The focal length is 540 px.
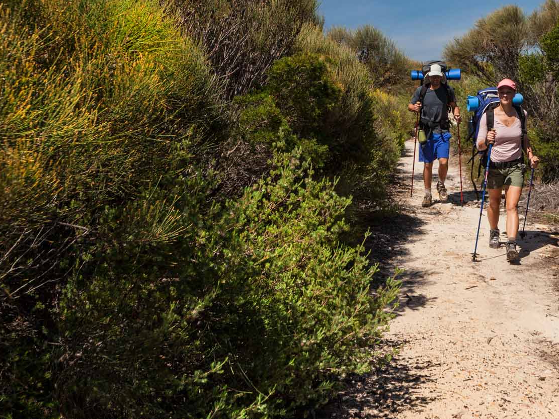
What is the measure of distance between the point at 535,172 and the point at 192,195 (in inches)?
333

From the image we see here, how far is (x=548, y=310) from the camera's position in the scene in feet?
16.7

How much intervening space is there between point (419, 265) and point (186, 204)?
4.03 meters

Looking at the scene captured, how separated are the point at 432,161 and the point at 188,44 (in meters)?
5.07

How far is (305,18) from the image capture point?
8.28m

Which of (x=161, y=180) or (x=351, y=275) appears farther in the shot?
(x=351, y=275)

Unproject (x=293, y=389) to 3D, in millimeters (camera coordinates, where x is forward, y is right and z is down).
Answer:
(3196, 78, 1043)

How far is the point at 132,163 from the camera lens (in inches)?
120

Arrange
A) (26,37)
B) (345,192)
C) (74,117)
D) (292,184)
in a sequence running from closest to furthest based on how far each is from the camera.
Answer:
(74,117) → (26,37) → (292,184) → (345,192)

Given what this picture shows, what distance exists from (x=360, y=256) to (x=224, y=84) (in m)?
2.57

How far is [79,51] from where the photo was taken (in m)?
3.11

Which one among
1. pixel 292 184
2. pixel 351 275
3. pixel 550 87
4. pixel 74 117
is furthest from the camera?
pixel 550 87

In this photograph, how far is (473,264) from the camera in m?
6.25

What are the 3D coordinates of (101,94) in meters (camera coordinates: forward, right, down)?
(3.06, -1.03, -0.67)

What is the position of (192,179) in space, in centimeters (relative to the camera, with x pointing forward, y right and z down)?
(312, -51, -18)

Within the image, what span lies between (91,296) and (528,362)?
10.7 feet

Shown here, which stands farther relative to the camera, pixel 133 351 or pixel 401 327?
pixel 401 327

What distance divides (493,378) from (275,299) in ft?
5.91

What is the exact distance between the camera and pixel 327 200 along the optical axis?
408 centimetres

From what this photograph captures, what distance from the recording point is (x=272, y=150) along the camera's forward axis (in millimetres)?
5163

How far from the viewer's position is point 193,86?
445 centimetres

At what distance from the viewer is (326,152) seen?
580 centimetres

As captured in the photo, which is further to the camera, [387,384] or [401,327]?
[401,327]
